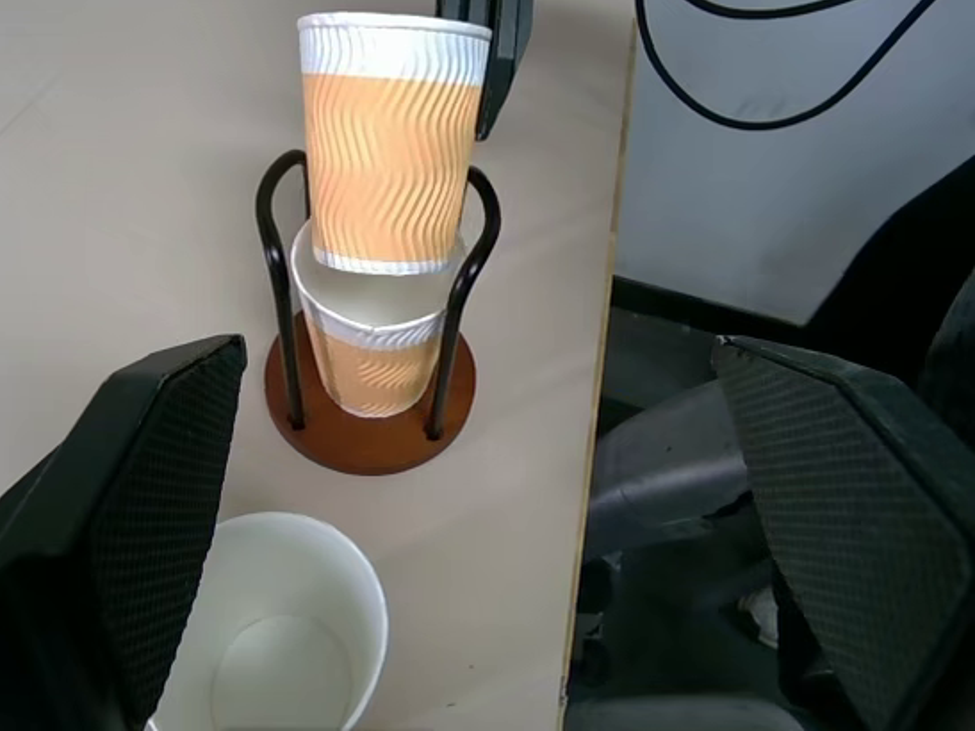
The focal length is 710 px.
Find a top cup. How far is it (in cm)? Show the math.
Location: (394, 81)
Opposite edges: (377, 273), (395, 16)
Apparent span = √((395 - 377)² + (273 - 16)²) = 258 px
True span ≈ 8.2 cm
Depth = focal length × true span / apparent span = 710 × 8.2 / 258 = 22.6 cm
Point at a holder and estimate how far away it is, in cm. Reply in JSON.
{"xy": [346, 444], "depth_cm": 32.4}
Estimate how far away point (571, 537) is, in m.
0.314
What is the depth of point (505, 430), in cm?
34.3
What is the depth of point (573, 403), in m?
0.355
